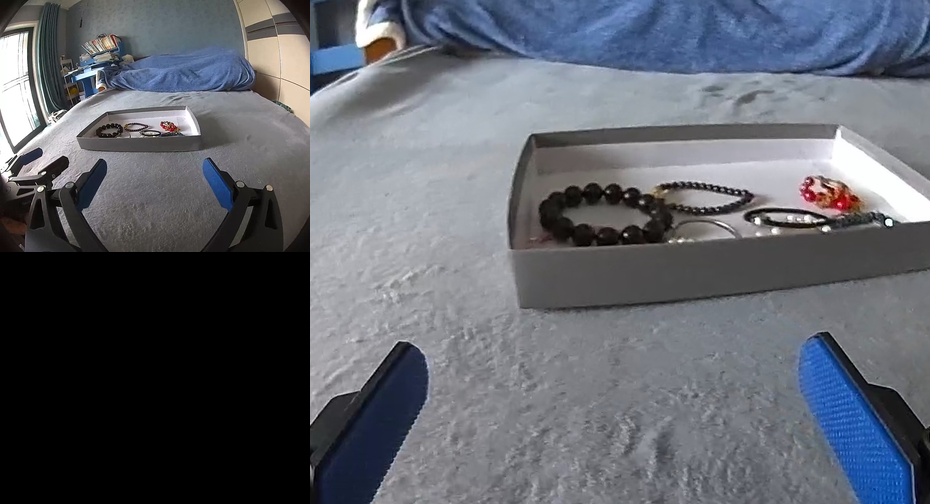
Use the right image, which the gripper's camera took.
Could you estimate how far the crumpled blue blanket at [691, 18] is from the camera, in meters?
The depth is 0.836 meters.
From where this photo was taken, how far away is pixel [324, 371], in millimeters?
Maybe 190 millimeters.
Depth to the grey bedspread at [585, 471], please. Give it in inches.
Close to 6.3 inches.
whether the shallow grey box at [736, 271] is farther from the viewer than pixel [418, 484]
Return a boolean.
true
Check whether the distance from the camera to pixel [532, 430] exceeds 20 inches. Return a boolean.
false
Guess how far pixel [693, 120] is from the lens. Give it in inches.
Close to 19.8 inches.
